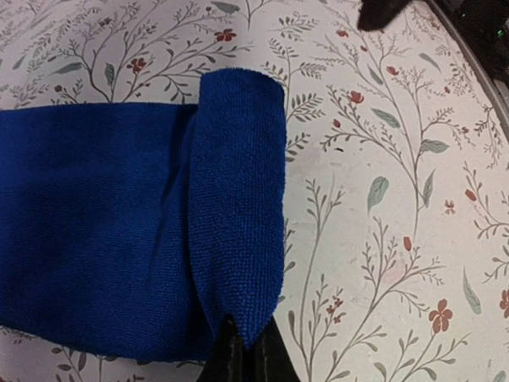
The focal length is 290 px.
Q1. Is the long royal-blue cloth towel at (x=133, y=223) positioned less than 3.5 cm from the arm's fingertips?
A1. Nope.

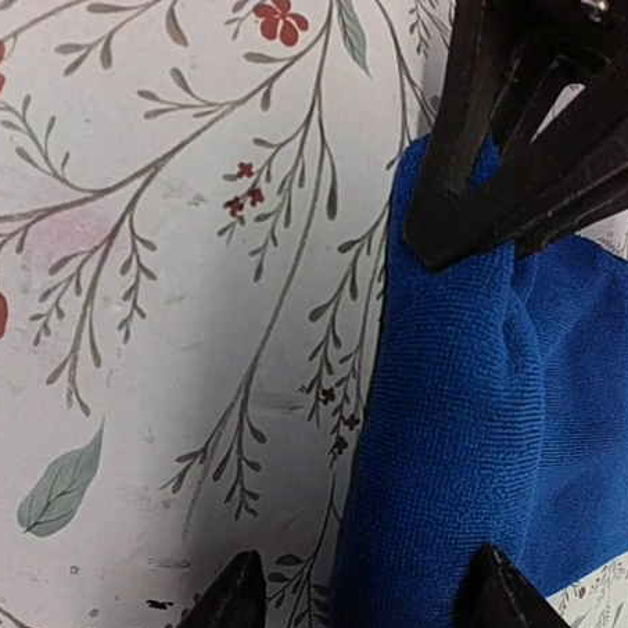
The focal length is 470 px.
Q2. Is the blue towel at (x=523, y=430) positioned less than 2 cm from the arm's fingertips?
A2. Nope.

